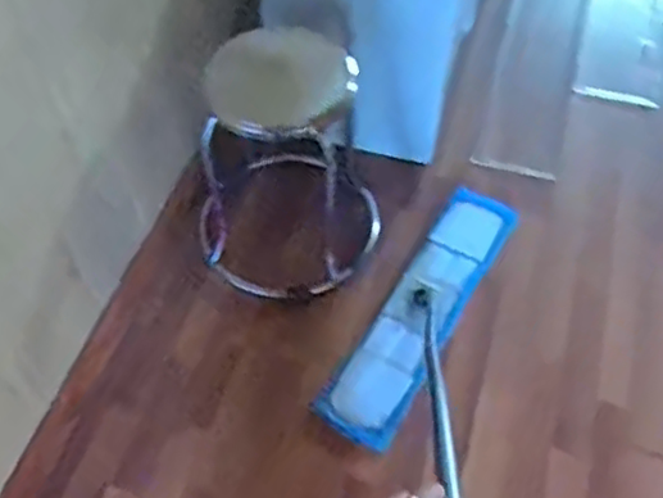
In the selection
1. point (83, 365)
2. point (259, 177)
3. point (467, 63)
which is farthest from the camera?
point (467, 63)

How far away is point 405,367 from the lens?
4.790 ft

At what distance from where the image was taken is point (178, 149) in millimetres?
1603

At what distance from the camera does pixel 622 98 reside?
5.955 ft

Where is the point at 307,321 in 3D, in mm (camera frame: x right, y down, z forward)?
(-47, 140, 1525)

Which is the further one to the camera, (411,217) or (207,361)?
(411,217)

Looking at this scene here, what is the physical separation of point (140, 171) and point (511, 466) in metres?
0.874

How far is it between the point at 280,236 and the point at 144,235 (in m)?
0.267

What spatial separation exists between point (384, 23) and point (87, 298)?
730mm

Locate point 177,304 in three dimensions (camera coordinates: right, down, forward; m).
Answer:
(-0.296, 0.107, 1.504)

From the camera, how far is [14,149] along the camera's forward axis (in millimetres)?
1222

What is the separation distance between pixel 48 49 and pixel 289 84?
0.452 metres

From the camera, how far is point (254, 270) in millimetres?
1546

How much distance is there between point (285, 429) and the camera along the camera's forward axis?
144.8 centimetres

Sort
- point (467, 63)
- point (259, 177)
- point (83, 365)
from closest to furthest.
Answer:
point (83, 365), point (259, 177), point (467, 63)

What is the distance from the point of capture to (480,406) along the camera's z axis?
146.8 cm

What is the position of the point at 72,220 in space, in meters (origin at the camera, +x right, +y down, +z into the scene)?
(-0.457, -0.051, 1.369)

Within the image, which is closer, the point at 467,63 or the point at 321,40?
the point at 321,40

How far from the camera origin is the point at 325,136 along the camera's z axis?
4.298ft

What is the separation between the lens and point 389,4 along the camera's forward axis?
55.23 inches

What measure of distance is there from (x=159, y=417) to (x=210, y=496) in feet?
0.558

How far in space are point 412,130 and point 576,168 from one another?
1.256ft
